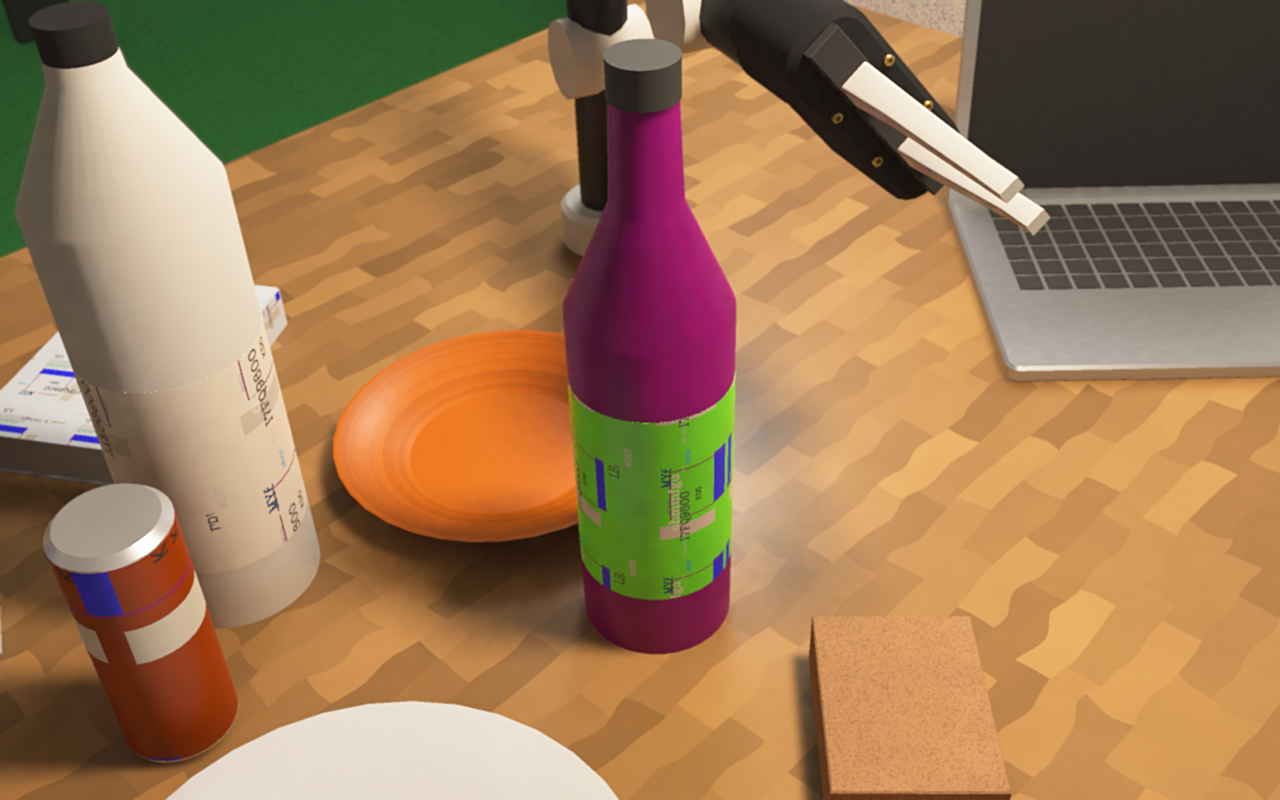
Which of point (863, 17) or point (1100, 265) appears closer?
point (863, 17)

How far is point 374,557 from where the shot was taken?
71.5cm

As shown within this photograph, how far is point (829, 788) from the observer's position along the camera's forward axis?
56.0 cm

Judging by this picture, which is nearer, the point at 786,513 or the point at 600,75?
the point at 786,513

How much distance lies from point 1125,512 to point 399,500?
0.405m

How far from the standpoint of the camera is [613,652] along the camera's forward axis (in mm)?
658

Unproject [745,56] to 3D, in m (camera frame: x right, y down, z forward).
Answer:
(0.048, -0.156, 0.594)

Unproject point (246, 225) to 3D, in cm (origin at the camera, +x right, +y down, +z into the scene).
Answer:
(-30.1, -13.3, 100.0)

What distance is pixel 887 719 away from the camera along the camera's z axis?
583 mm

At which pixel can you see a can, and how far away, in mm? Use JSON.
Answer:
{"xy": [143, 619], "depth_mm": 552}

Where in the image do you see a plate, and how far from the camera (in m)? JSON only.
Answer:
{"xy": [465, 439], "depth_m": 0.786}

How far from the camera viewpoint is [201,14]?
3.293 metres

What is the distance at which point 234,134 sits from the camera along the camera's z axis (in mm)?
2764

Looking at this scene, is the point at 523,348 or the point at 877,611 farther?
the point at 523,348

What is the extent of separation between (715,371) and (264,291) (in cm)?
42.6

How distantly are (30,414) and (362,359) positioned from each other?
201 millimetres

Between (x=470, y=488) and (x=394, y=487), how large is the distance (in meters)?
0.043

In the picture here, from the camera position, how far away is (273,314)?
87.3 cm

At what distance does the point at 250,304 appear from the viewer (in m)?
0.603
